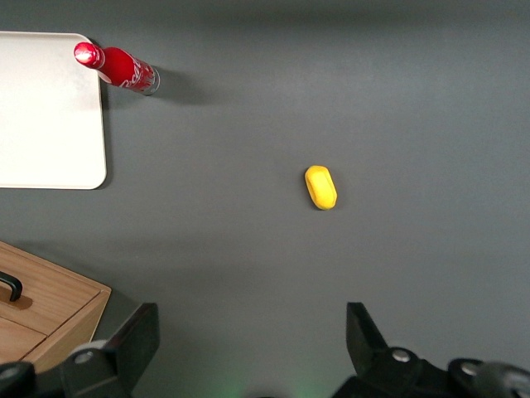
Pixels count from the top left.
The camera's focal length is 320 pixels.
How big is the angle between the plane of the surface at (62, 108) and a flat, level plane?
1°
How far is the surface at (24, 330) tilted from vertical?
0°
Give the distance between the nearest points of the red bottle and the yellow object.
0.291 m
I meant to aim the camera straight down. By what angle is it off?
11°
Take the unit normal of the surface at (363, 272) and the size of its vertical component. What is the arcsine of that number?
90°
